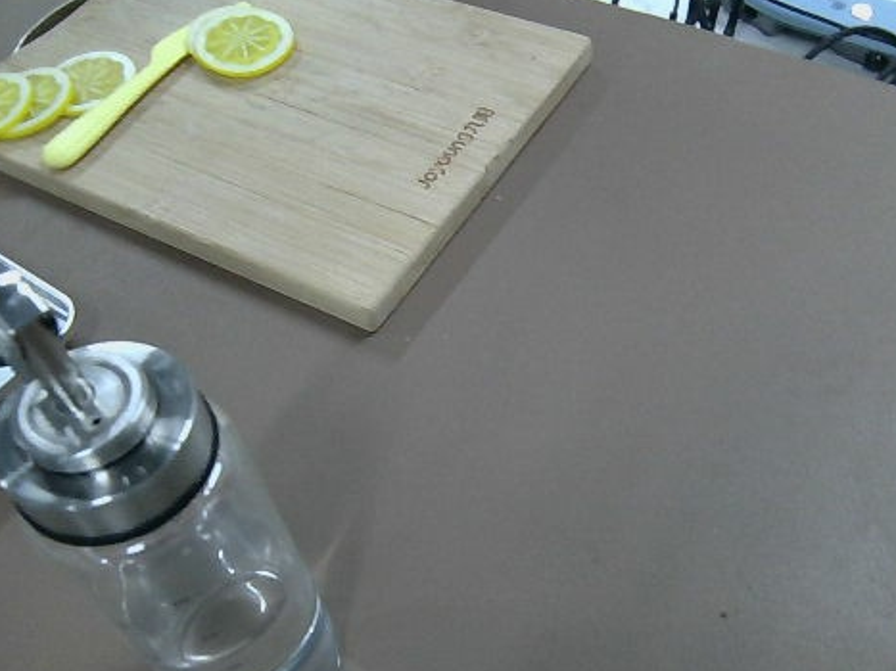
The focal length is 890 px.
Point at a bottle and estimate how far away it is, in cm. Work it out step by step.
Position in the image: (135, 485)
Opposite edges: (64, 565), (229, 424)
Size in the image = sqrt((229 - 64)**2 + (565 - 424)**2) = 217 px
Real size ~ 5.4 cm
Distance = focal length * real size / size in the image = 890 * 5.4 / 217 = 22.1 cm
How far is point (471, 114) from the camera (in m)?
0.50
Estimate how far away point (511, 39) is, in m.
0.53
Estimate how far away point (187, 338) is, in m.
0.45
